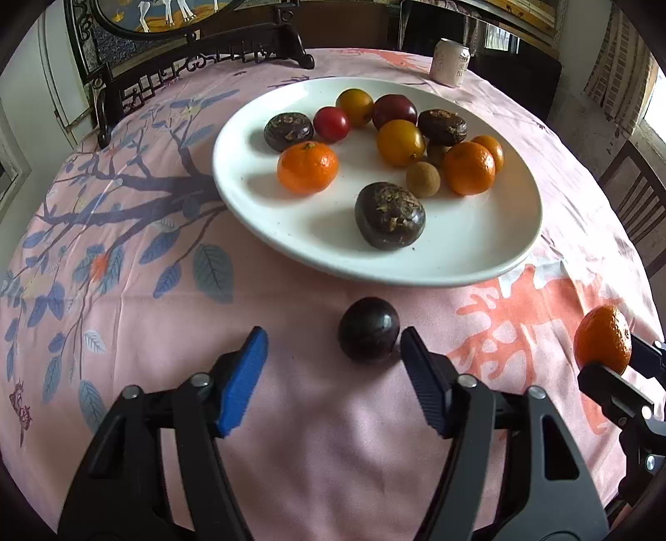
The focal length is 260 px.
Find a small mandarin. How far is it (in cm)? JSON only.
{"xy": [308, 167], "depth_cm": 14.3}
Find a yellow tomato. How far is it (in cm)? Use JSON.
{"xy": [354, 106], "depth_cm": 19.0}
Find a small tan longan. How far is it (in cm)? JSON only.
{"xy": [423, 179], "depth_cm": 15.2}
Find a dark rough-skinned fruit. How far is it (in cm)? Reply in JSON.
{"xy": [289, 131], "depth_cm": 17.3}
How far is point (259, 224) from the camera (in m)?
0.11
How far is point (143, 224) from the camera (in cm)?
15.7
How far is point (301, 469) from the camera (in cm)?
8.8
